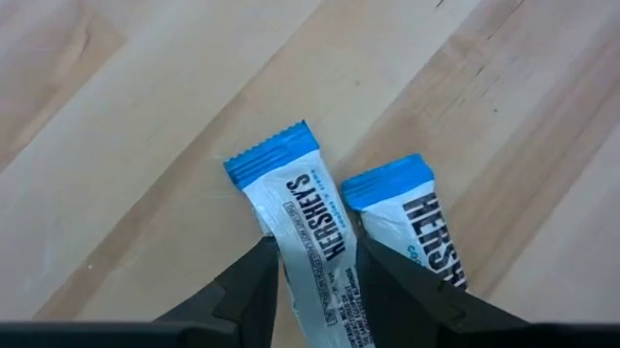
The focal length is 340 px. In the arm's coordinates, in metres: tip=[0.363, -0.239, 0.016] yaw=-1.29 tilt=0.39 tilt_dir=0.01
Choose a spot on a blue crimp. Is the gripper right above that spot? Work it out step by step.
Blue crimp: pixel (387, 181)
Spot straight below the gripper: (317, 250)
Gap right in the picture ≈ 0.026 m
Gap up in the picture ≈ 0.023 m
Picture right, in the arm's axes = (cos(yaw), sin(yaw)) = (cos(-1.29), sin(-1.29)) = (0.277, -0.961)
Picture up, in the arm's axes = (-sin(yaw), cos(yaw)) = (0.961, 0.277)
Move = gap right × picture right + gap up × picture up = 0.026 × (0.277, -0.961) + 0.023 × (0.961, 0.277) = (0.029, -0.019) m
Goal = tip + move = (0.363, -0.239) + (0.029, -0.019) = (0.392, -0.258) m
Length of the move = √(0.029² + (-0.019)²) = 0.035 m
Lined up (within 0.02 m)? 0.035 ≥ 0.02, so no
